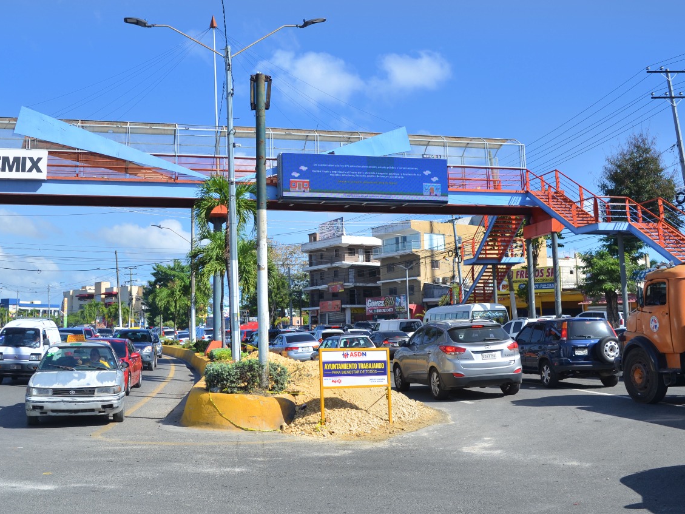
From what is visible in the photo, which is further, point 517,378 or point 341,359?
point 517,378

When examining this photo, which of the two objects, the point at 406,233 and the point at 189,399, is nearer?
the point at 189,399

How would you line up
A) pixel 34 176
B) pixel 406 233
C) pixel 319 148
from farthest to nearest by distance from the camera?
pixel 406 233 → pixel 319 148 → pixel 34 176

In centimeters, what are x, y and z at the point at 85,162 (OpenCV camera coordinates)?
(-1079, -398, 2794)

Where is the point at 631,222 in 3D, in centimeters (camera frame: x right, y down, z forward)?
(1077, -129, 2534)

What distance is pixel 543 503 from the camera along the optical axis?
654cm

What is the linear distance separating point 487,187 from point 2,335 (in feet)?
69.1

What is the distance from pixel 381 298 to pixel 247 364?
5274 centimetres

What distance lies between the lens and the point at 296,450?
964 cm

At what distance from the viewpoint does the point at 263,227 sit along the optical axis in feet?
42.0

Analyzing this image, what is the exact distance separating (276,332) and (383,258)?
103 ft

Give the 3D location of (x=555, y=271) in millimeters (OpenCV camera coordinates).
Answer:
(9829, 672, 31274)

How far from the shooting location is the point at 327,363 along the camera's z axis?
37.5 ft

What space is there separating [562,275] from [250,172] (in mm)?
41346

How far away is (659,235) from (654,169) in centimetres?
966

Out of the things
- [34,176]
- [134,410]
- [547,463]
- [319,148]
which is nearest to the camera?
[547,463]

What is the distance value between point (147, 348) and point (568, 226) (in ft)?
59.8

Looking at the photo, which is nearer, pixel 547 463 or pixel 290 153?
pixel 547 463

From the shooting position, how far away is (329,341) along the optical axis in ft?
74.2

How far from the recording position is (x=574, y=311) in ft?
189

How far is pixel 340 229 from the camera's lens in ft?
239

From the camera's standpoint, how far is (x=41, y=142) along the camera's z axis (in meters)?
28.8

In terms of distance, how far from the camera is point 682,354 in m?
12.2
